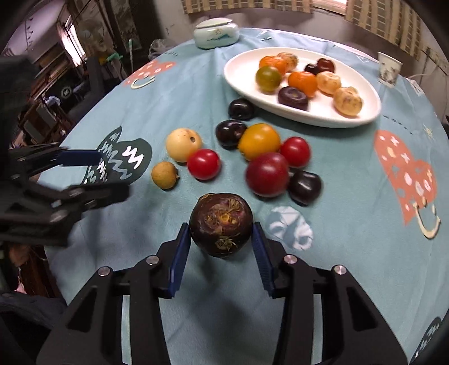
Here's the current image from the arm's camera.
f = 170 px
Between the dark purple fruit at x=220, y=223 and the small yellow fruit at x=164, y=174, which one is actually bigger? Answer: dark purple fruit
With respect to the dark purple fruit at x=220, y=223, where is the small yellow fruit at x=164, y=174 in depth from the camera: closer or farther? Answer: farther
